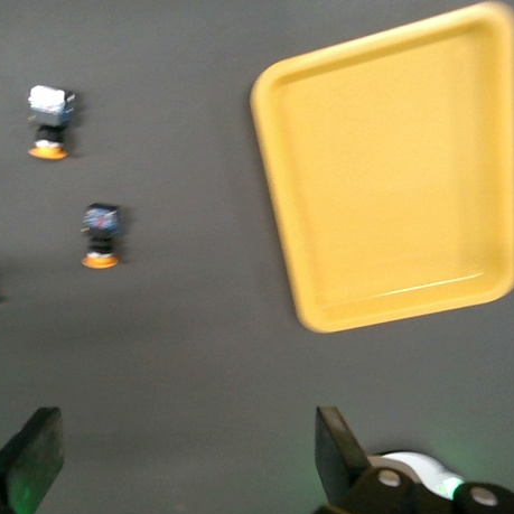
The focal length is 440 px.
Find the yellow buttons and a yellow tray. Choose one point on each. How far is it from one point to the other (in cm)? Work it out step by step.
Yellow buttons: at (50, 121), depth ≈ 49.6 cm
Yellow tray: at (402, 168), depth ≈ 50.6 cm
Gap in the image plane ≈ 41.2 cm
Depth gap = 50.6 − 49.6 = 1.0 cm
Distance = √(gap in the image plane² + depth gap²) = √(41.2² + 1.0²) = 41.2 cm
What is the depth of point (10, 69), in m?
0.50
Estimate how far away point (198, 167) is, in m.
0.53
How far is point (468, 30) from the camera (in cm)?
44.3
